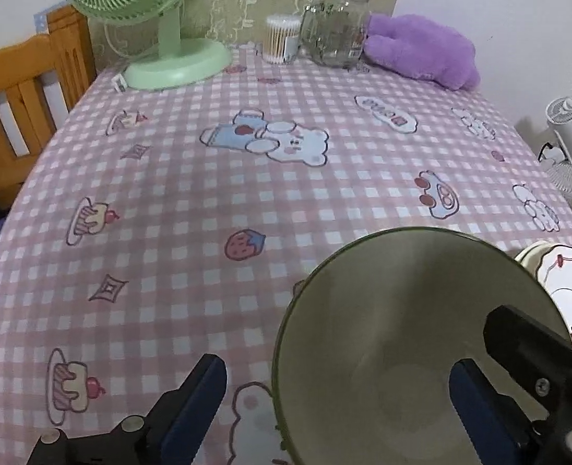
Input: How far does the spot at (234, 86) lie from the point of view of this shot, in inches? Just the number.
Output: 15.7
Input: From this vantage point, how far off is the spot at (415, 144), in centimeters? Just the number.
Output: 35.0
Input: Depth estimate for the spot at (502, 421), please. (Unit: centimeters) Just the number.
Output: 5.6
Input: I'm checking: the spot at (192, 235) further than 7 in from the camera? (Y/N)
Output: Y
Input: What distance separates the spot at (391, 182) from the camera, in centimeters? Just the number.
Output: 30.1
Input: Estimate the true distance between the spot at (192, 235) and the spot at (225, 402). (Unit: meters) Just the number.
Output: 0.128
